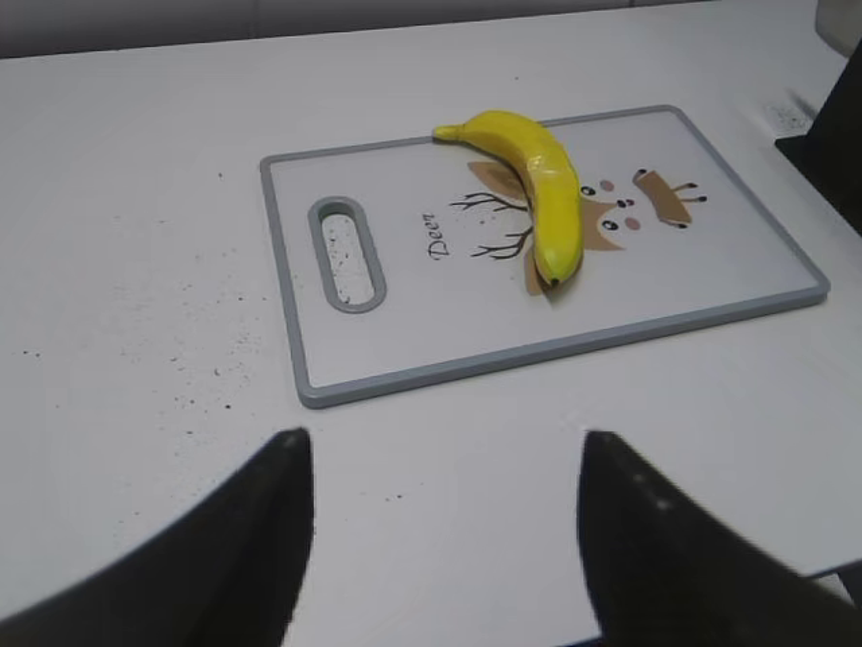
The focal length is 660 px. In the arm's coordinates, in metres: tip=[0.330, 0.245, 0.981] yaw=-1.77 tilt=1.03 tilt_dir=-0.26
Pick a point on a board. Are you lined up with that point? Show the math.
Board: at (406, 365)
Spot straight below the gripper: below the picture
Error right in the picture ≈ 0.003 m
Error up in the picture ≈ 0.173 m
Picture right, in the arm's axes = (cos(yaw), sin(yaw)) = (cos(-1.77), sin(-1.77)) = (-0.198, -0.980)
Picture up, in the arm's axes = (-sin(yaw), cos(yaw)) = (0.980, -0.198)
Move = error right · picture right + error up · picture up = 0.003 · (-0.198, -0.980) + 0.173 · (0.980, -0.198) = (0.169, -0.037) m
Goal = tip + move = (0.330, 0.245) + (0.169, -0.037) = (0.499, 0.208) m
Distance to move = √(0.169² + (-0.037)²) = 0.173 m
Lined up (within 0.02 m)? 0.173 ≥ 0.02, so no
